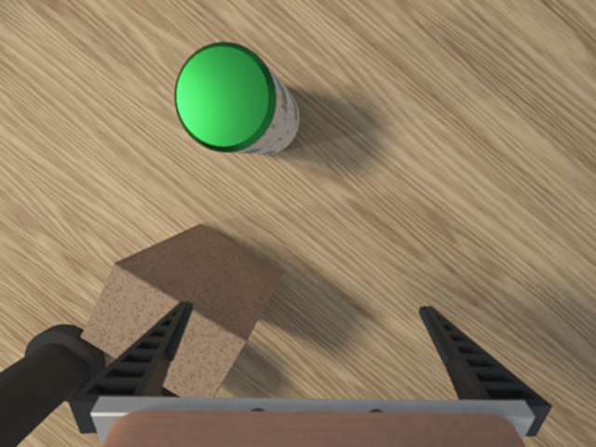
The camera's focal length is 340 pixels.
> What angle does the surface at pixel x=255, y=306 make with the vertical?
0°
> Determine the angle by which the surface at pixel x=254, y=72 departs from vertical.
89°
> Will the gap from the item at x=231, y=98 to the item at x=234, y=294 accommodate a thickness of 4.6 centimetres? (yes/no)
yes
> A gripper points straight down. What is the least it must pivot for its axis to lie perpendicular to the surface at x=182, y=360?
0°
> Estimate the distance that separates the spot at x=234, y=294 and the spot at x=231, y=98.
14.2 centimetres
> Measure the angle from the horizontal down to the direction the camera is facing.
77°
